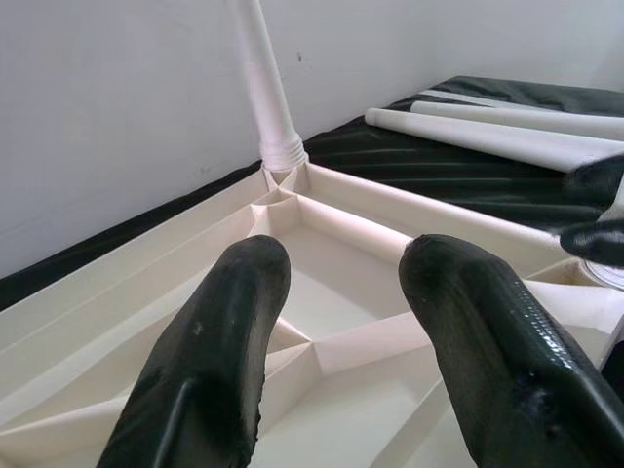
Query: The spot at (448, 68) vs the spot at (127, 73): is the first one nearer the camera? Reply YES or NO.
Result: NO
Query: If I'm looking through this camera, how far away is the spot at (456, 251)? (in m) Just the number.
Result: 0.079
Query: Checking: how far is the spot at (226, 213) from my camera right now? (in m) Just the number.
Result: 0.405
